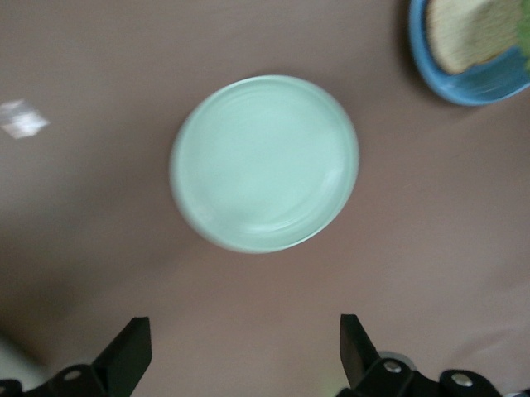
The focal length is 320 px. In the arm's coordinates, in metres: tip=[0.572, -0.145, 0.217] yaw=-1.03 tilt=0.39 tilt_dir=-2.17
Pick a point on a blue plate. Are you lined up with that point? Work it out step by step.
Blue plate: pixel (495, 80)
Going straight down, the gripper lands at: (224, 176)
Offset right in the image ≈ 0.315 m
Offset up in the image ≈ 0.093 m
Image right, in the arm's axes = (cos(yaw), sin(yaw)) = (cos(-1.03), sin(-1.03)) = (0.515, -0.857)
Image up, in the arm's axes = (-sin(yaw), cos(yaw)) = (0.857, 0.515)
Move = offset right × image right + offset up × image up = 0.315 × (0.515, -0.857) + 0.093 × (0.857, 0.515) = (0.242, -0.222) m
New position = tip + move = (0.572, -0.145) + (0.242, -0.222) = (0.814, -0.367) m
Length of the move = √(0.242² + (-0.222)²) = 0.328 m
Lined up (within 0.02 m)? 0.328 ≥ 0.02, so no
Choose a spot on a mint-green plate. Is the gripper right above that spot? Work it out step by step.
Mint-green plate: pixel (263, 167)
Going straight down, the gripper lands at: (224, 176)
Offset right in the image ≈ 0.045 m
Offset up in the image ≈ 0.007 m
Image right, in the arm's axes = (cos(yaw), sin(yaw)) = (cos(-1.03), sin(-1.03)) = (0.515, -0.857)
Image up, in the arm's axes = (-sin(yaw), cos(yaw)) = (0.857, 0.515)
Move = offset right × image right + offset up × image up = 0.045 × (0.515, -0.857) + 0.007 × (0.857, 0.515) = (0.029, -0.035) m
New position = tip + move = (0.572, -0.145) + (0.029, -0.035) = (0.601, -0.180) m
Length of the move = √(0.029² + (-0.035)²) = 0.045 m
Lined up (within 0.02 m)? 0.045 ≥ 0.02, so no
